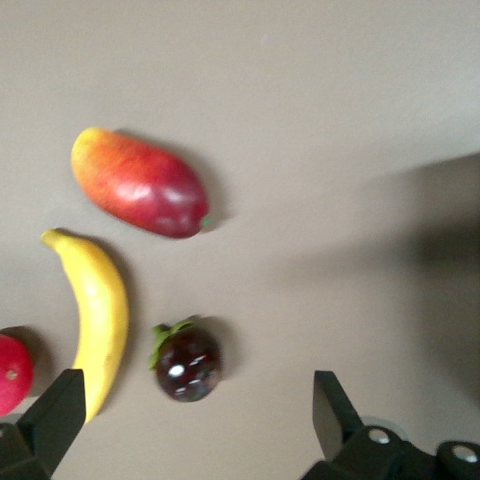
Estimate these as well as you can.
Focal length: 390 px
(1) Would it be wrong to deny that the dark round fruit located at (187,363) is to the right of the banana located at (96,320), from the camera's perspective?
A) yes
B) no
Solution: A) yes
(2) If a tool sweeps the banana located at (96,320) rightward in the camera image, does the banana located at (96,320) get closer to the dark round fruit located at (187,363)?
A) yes
B) no
Solution: A) yes
